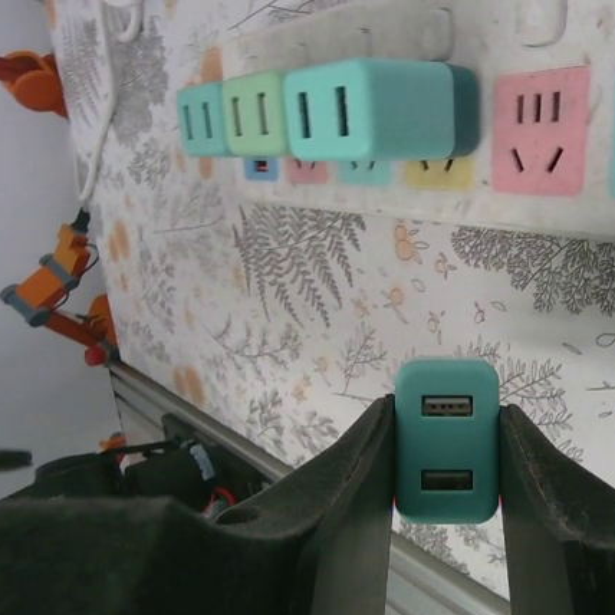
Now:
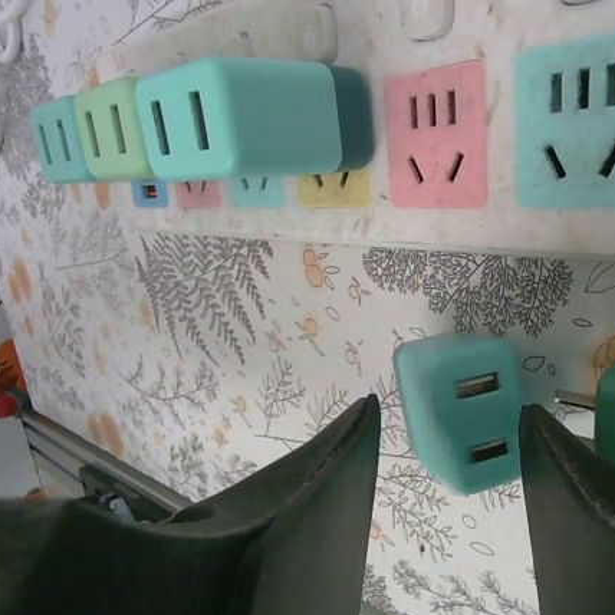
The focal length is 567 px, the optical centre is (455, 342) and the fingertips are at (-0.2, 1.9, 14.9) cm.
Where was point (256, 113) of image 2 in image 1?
[391, 107]
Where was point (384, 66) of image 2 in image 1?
[495, 67]
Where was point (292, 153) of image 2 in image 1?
[413, 141]
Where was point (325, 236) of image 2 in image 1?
[426, 214]
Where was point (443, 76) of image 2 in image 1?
[550, 79]
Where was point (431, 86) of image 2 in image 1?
[538, 87]
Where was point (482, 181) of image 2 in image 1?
[578, 174]
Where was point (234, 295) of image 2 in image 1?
[325, 264]
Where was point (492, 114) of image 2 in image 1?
[593, 114]
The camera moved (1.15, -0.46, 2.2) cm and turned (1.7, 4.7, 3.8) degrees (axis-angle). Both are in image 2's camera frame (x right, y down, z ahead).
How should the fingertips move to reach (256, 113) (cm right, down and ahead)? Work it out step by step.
Match in image 1: (391, 107)
Lens distortion: small
Without the rotation = (391, 107) rotated by (-1.7, -4.7, -3.8) degrees = (329, 130)
Parallax in x = 329 - 256 = 73 px
Pixels from centre = 329 - 455 = -126 px
Depth = (focal length × move right - pixels from centre × move ahead) / parallax = (567 × 1.15 - (-126) × 2.2) / 73 = (652.05 - (-277.2)) / 73 = 929.25 / 73 = 12.7 cm
Right of the camera = (x - centre x) × depth / focal length = (256 - 455) × 12.7 / 567 = -4.5 cm
Down from the camera = (y - centre y) × depth / focal length = (113 - 342) × 12.7 / 567 = -5.1 cm
From the fingertips = (right, down, depth) - fingertips = (-4.5, -5.1, 12.7) - (-0.2, 1.9, 14.9) = (-4.3, -7.0, -2.2) cm
Is that point where the fingertips would close? no
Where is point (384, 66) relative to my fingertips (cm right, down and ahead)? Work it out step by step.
Match in image 1: (495, 67)
Lens distortion: small
Without the rotation = (495, 67) rotated by (-1.7, -4.7, -3.8) degrees = (431, 87)
Parallax in x = 431 - 384 = 47 px
Pixels from centre = 431 - 455 = -24 px
Depth = (focal length × move right - pixels from centre × move ahead) / parallax = (567 × 1.15 - (-24) × 2.2) / 47 = (652.05 - (-52.8)) / 47 = 704.85 / 47 = 15.0 cm
Right of the camera = (x - centre x) × depth / focal length = (384 - 455) × 15.0 / 567 = -1.9 cm
Down from the camera = (y - centre y) × depth / focal length = (66 - 342) × 15.0 / 567 = -7.3 cm
From the fingertips = (right, down, depth) - fingertips = (-1.9, -7.3, 15.0) - (-0.2, 1.9, 14.9) = (-1.7, -9.2, 0.1) cm
Is that point where the fingertips would close? no
